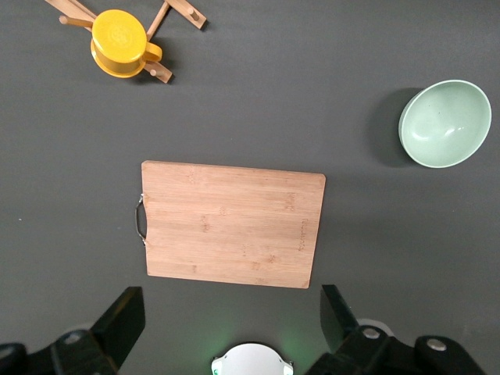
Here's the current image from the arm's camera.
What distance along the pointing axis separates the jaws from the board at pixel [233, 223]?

40.7 cm.

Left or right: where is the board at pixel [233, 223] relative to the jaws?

Left.

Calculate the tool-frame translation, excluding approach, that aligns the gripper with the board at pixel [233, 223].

Left 2.7 cm; down 3.6 cm.

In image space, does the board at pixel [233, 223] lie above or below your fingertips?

Above.

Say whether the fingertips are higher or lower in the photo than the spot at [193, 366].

Higher.

